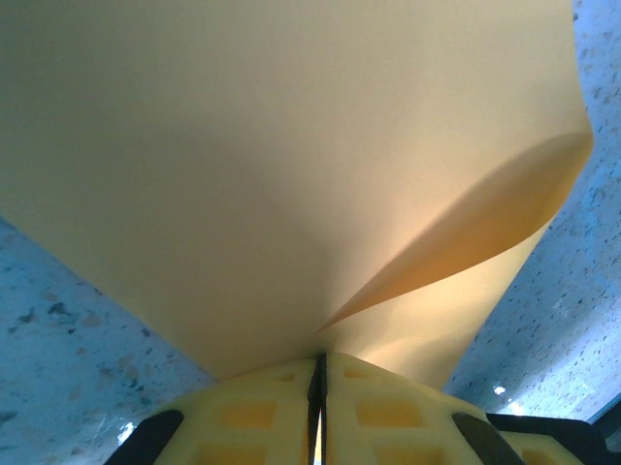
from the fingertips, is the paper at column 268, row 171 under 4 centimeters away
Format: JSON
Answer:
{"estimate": false}
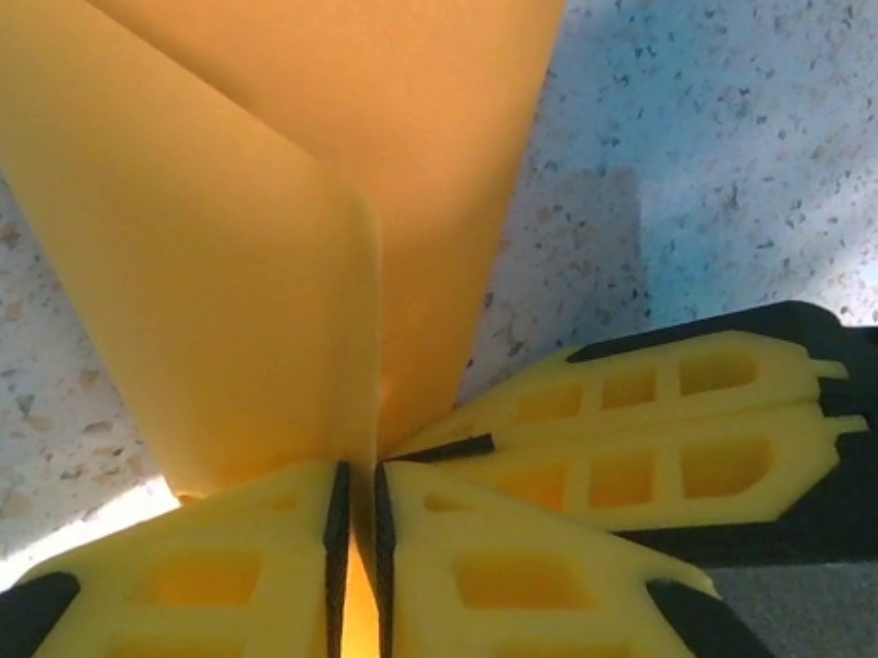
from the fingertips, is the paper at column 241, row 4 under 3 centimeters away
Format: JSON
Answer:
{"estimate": false}
